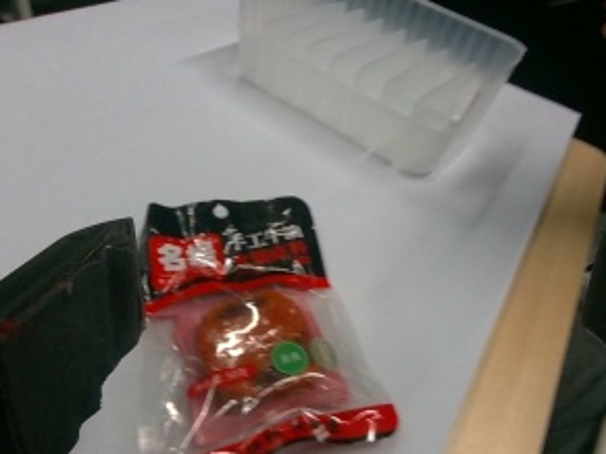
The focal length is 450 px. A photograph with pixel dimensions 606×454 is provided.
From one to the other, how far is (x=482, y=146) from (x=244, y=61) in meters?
0.24

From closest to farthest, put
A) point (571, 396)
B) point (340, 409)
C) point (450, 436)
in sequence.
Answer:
1. point (340, 409)
2. point (450, 436)
3. point (571, 396)

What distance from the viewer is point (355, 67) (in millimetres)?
373

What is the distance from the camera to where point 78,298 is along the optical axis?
69mm

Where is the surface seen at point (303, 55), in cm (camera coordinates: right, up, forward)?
(0.0, 14.4, 37.7)

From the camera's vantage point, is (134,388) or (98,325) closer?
(98,325)

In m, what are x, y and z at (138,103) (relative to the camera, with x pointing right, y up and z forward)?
(-0.137, 0.104, 0.382)

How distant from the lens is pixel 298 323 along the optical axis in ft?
0.76

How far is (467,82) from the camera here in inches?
15.40

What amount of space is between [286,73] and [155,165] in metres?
0.14

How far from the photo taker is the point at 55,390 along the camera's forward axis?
6.5 centimetres

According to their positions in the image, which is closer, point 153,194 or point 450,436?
point 450,436

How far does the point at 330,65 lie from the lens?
0.37 metres

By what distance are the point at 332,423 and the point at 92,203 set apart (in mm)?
203

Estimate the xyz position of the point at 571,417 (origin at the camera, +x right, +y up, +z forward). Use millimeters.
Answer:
(176, -125, 288)

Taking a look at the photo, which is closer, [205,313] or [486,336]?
[205,313]

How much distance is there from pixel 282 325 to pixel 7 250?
163 mm

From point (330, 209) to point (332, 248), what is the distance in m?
0.04

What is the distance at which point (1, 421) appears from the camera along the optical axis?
0.188 ft

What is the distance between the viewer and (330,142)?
38.9cm

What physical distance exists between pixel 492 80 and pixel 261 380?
270 millimetres

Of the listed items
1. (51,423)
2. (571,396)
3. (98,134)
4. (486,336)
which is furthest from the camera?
(98,134)

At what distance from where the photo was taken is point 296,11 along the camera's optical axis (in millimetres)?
420
